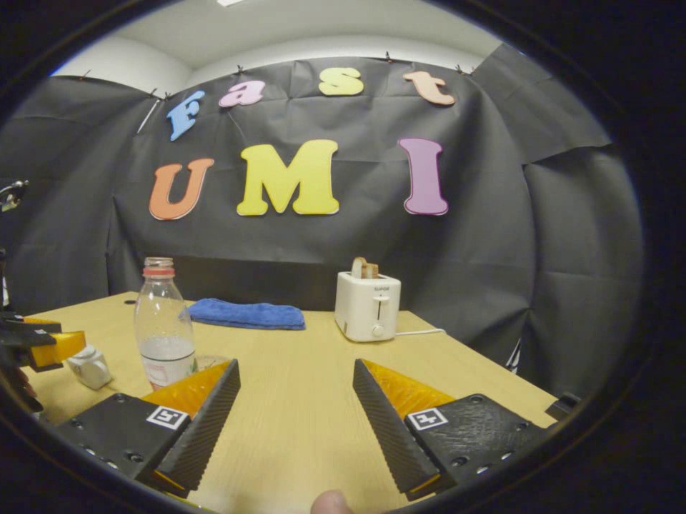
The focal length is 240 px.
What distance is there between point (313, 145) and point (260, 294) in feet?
1.99

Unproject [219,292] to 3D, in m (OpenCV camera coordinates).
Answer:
(-0.429, 0.135, 0.731)

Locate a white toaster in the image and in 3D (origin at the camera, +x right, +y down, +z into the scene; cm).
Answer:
[367, 308], at (5.4, 12.0, 48.2)

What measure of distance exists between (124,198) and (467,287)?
1.48 metres

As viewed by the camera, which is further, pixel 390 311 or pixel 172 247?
pixel 172 247

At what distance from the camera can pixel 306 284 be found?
727mm

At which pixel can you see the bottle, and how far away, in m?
[164, 328], 0.138 m

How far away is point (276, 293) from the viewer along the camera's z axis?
0.73 metres

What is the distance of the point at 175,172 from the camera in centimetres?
75.0

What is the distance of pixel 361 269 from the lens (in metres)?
0.57

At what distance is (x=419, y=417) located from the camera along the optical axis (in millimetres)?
67

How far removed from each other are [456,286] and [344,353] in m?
0.46

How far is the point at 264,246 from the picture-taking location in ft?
2.38

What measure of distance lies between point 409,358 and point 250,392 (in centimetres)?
30.6

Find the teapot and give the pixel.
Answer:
(88,365)

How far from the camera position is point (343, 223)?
0.71 meters

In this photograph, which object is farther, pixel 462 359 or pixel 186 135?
pixel 186 135

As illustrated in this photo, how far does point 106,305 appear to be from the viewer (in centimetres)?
46.6

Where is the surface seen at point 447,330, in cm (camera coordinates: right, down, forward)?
(36.1, 25.9, 69.8)

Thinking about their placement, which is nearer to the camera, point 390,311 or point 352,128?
point 390,311
